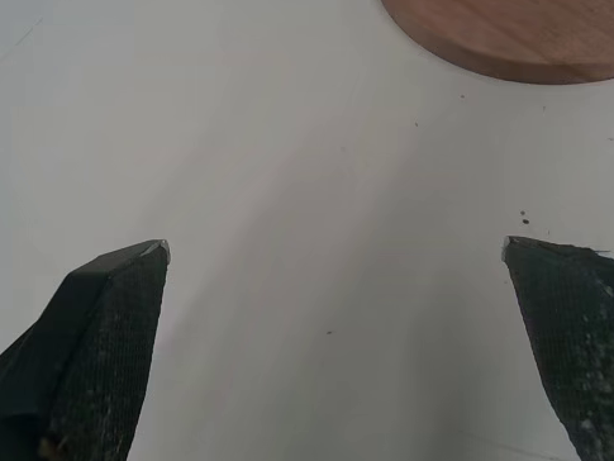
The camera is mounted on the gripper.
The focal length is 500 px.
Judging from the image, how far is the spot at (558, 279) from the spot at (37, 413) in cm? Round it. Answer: 8 cm
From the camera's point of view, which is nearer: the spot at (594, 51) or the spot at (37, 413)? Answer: the spot at (37, 413)
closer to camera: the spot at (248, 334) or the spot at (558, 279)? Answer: the spot at (558, 279)
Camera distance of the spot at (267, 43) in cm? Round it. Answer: 20 cm
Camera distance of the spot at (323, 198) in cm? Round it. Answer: 17 cm
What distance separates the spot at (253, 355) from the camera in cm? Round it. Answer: 16 cm
